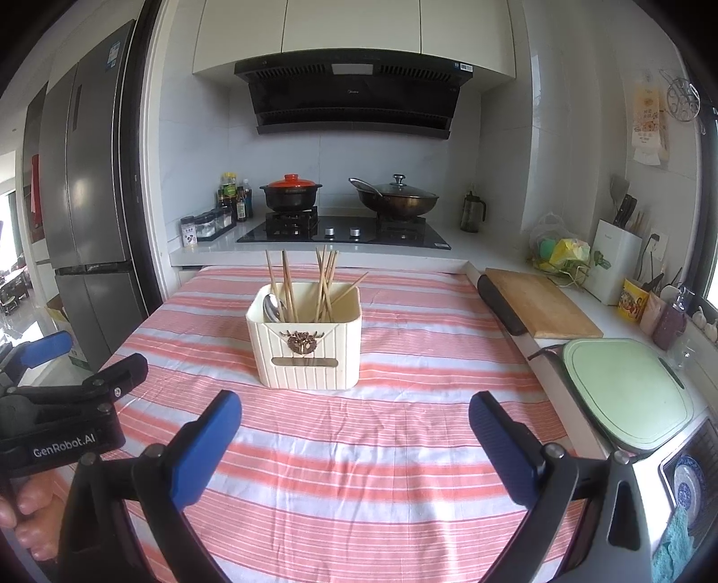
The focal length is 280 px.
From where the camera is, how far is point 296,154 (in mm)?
1157

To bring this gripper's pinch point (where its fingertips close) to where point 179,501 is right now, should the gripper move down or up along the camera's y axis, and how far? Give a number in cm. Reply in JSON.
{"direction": "down", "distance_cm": 1.9}

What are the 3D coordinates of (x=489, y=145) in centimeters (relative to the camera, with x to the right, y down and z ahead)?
(61.0, -74.2, 96.6)

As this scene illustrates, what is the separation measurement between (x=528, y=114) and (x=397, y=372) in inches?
37.92

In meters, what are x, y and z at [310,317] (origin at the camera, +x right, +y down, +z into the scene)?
(-0.075, 0.013, 0.471)

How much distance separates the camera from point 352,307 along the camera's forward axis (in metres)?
0.42

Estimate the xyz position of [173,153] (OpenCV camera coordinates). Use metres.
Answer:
(-0.648, -0.562, 0.713)

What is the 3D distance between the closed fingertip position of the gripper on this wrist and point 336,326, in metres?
0.23

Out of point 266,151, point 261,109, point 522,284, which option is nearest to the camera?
point 522,284

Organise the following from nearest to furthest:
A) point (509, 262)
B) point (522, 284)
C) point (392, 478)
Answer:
1. point (392, 478)
2. point (522, 284)
3. point (509, 262)

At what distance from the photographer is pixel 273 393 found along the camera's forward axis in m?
0.40

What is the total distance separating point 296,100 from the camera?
89.5 centimetres

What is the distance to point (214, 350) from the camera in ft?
1.55

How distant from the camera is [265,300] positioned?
43.2 cm

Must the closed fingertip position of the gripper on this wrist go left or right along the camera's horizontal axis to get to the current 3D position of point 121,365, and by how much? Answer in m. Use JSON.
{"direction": "left", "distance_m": 0.129}

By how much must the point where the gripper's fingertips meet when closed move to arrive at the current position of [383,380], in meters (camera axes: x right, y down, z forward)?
(0.046, 0.076, 0.302)

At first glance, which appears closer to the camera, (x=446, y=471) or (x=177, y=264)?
(x=446, y=471)

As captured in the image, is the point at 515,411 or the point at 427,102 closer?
the point at 515,411

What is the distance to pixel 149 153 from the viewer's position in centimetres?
58.4

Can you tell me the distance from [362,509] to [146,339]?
54.0 cm

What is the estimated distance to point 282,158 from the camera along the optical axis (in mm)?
1166

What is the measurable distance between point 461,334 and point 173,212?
3.289 feet

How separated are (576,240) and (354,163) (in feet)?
3.28

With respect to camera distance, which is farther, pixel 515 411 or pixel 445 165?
pixel 445 165

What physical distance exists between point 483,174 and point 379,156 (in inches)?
19.57

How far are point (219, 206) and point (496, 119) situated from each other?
51.26 inches

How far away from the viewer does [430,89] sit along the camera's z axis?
2.691ft
